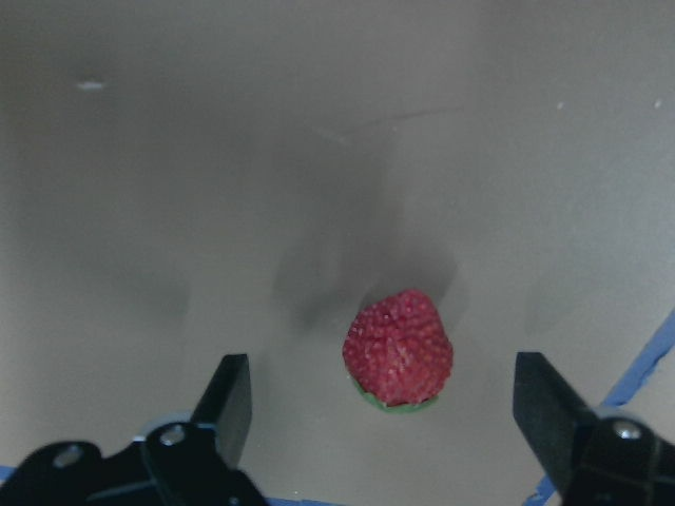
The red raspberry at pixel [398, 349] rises 2.9 centimeters from the table.
